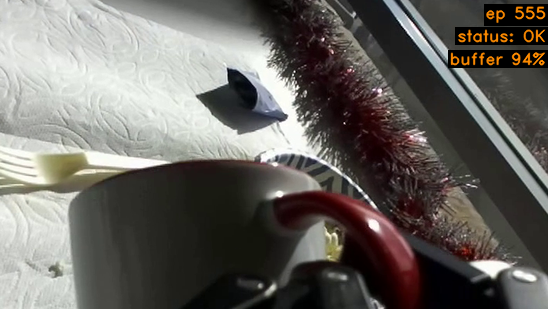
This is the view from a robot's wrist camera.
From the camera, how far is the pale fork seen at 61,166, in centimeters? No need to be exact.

35 cm.

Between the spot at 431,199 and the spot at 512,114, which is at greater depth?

The spot at 512,114.

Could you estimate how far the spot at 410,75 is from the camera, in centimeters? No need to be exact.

79 cm.

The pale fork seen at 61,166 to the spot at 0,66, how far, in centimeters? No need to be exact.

8 cm.

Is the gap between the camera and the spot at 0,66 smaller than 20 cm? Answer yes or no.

No.

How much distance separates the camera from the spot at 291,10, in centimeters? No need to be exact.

70 cm.

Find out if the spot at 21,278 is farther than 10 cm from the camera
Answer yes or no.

Yes.

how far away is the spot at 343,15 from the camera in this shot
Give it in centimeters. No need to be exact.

86 cm.

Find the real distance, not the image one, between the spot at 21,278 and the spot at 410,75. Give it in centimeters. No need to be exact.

62 cm.

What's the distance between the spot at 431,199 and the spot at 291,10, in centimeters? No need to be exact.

30 cm.

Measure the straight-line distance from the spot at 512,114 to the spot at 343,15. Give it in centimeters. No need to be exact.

31 cm.

